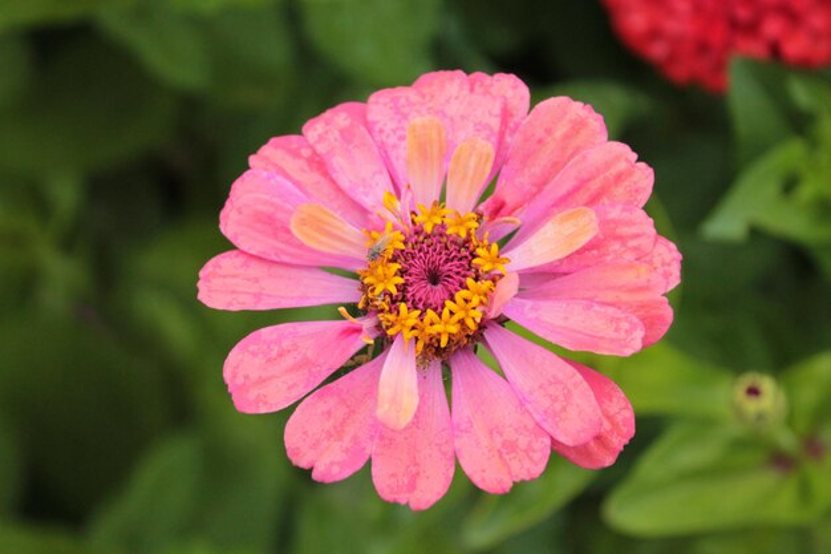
Operator: The pink petal at pixel (270, 284), length end to end in inches? No need to be exact.
Robot: 1 inch.
Operator: For a 1.3 inches opening, is the pink flower at pixel (442, 283) narrow enough?
[A] No
[B] Yes
Robot: A
